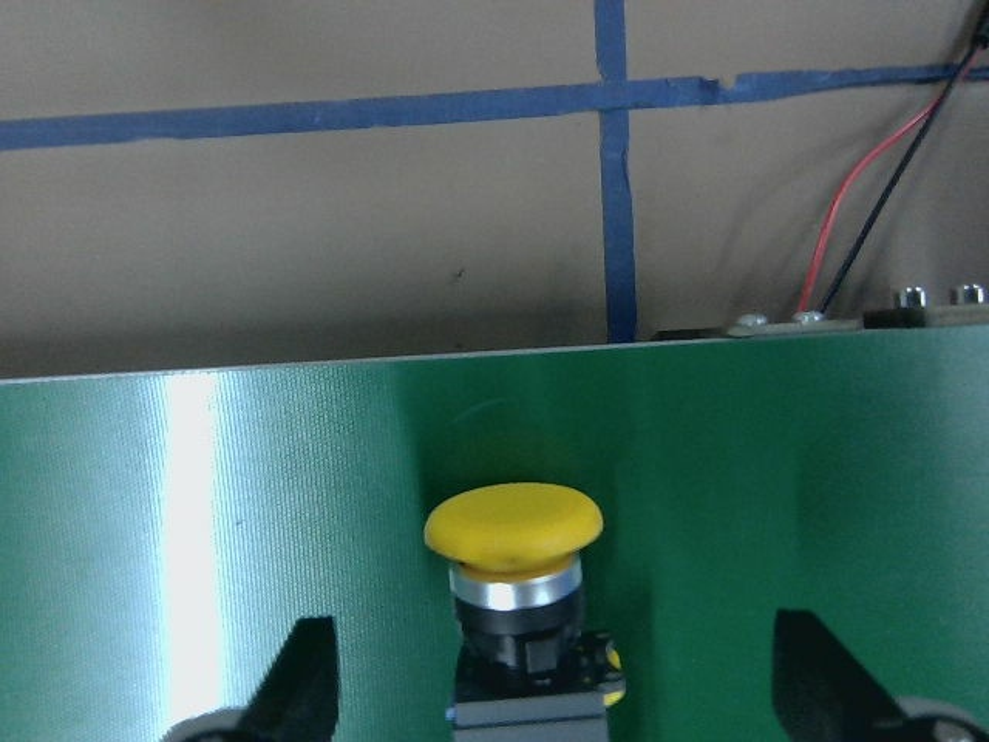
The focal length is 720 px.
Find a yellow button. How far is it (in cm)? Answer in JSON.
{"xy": [523, 526], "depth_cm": 16.0}
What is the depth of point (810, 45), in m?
0.244
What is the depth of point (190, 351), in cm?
25.0
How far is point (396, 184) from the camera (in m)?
0.247
